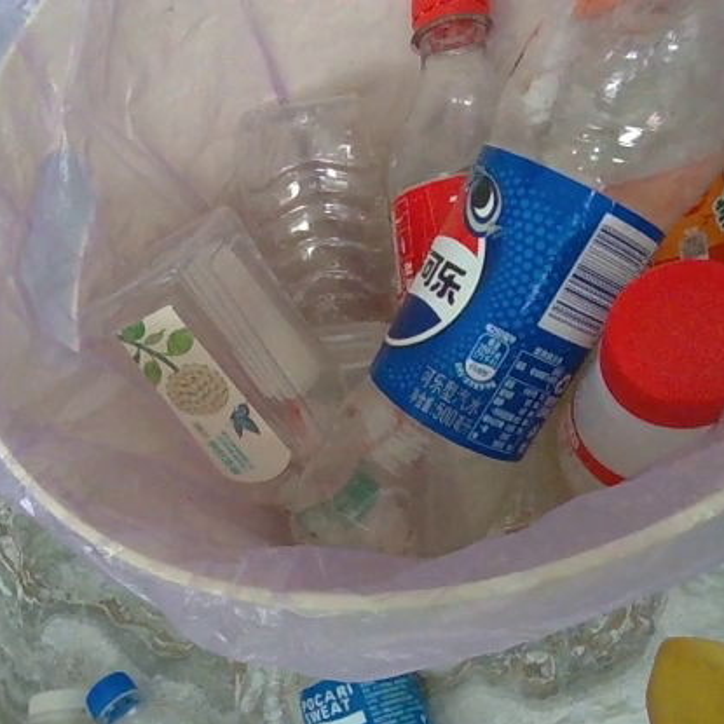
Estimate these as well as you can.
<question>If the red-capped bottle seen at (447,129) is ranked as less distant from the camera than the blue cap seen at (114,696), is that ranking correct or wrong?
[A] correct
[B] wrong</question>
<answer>[A] correct</answer>
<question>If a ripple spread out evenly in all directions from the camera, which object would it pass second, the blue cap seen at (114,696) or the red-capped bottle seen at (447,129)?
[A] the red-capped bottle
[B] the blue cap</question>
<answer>[B] the blue cap</answer>
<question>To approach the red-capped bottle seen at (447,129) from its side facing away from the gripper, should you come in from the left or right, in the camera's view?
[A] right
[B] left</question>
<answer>[A] right</answer>
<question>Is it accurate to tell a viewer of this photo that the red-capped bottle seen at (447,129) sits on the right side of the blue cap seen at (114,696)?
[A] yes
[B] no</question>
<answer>[A] yes</answer>
